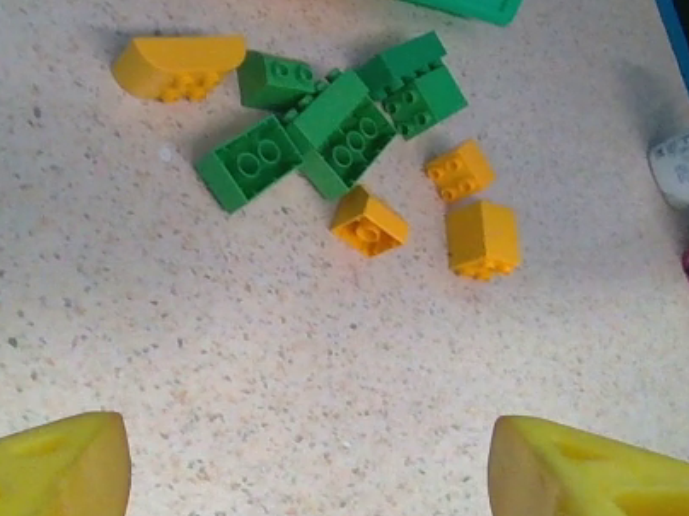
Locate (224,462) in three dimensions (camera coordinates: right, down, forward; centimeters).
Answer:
(-5.5, 9.2, 30.5)

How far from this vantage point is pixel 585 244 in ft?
1.769

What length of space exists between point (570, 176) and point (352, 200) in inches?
10.14

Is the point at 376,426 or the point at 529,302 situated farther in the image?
the point at 529,302

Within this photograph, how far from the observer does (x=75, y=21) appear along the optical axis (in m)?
0.314

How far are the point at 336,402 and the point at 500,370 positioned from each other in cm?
13.3

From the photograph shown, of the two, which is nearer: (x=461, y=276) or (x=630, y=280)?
(x=461, y=276)

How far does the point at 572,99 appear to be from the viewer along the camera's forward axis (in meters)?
0.594

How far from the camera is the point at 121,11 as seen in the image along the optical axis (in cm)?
33.2

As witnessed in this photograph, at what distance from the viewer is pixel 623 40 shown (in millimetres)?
699

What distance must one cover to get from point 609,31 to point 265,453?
0.580 metres

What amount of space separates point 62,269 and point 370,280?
17.5 cm

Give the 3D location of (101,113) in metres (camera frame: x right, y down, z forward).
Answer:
(-0.118, -0.070, 0.310)

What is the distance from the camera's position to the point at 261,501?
1.021ft

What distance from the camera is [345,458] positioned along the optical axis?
0.345m

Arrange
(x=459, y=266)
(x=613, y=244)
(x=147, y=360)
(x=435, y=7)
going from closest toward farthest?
(x=147, y=360) < (x=459, y=266) < (x=435, y=7) < (x=613, y=244)

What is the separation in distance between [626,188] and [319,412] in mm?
400

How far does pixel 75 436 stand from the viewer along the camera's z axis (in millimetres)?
80

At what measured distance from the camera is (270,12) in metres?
0.397

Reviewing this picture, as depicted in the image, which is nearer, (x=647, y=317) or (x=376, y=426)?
(x=376, y=426)

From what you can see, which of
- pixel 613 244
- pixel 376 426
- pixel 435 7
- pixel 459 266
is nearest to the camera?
pixel 376 426

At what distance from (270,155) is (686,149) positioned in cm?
44.7

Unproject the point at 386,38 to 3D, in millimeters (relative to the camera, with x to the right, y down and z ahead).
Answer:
(29, -155, 459)
